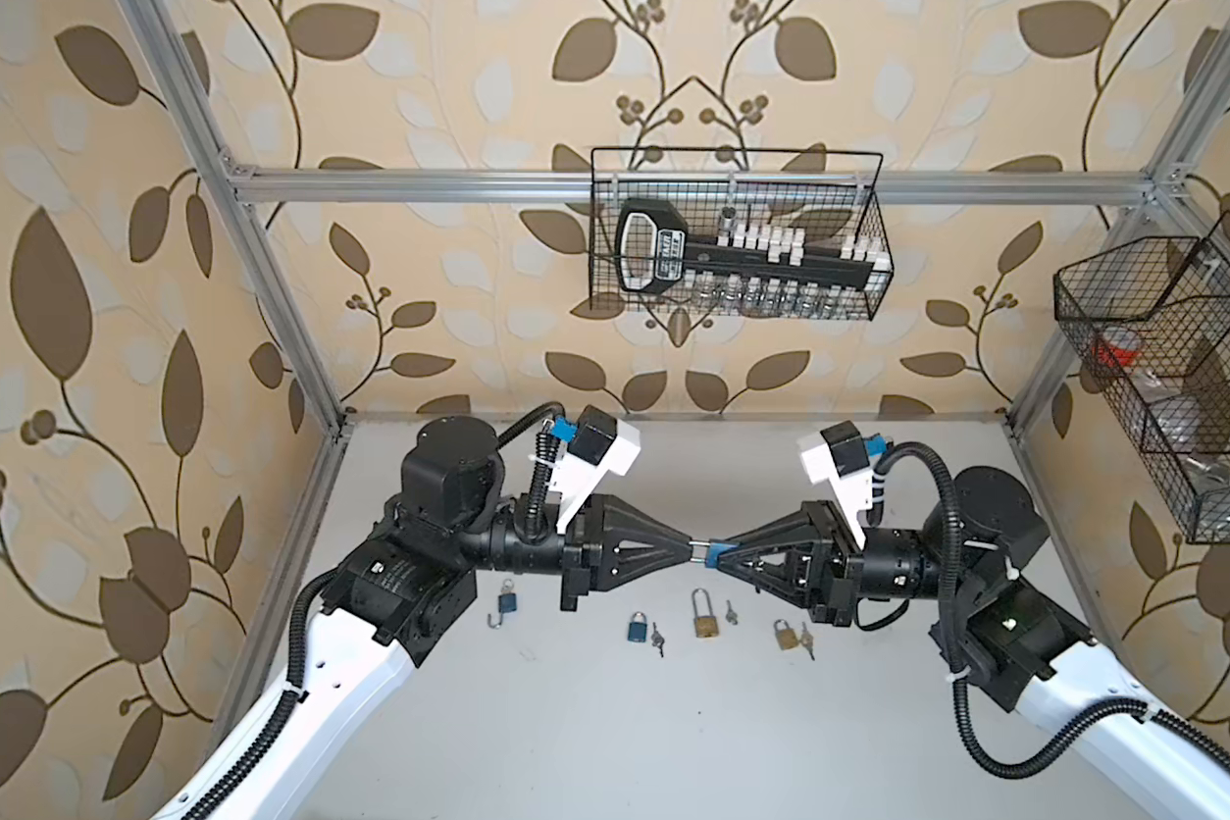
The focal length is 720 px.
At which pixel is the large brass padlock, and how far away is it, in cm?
(706, 625), 97.8 cm
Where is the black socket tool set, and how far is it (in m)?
(747, 265), 0.847 m
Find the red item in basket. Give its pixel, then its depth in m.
(1120, 345), 0.893 m
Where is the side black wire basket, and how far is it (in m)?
(1211, 364), 0.818 m
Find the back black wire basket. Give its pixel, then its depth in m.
(720, 233), 0.833 m
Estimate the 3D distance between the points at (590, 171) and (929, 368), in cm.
64.1
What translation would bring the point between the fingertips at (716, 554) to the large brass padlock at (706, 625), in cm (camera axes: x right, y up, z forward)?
3.3, -13.0, 39.4
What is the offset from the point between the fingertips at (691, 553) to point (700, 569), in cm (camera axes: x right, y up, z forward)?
0.7, -1.3, 0.4
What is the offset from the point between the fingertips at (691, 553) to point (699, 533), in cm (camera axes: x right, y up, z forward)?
0.7, 1.6, 0.4
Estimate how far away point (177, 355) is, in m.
0.870
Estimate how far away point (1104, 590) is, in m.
1.067
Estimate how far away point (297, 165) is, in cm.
94.1
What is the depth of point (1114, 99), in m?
0.864
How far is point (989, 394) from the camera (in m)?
1.229
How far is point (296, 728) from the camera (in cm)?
43.4
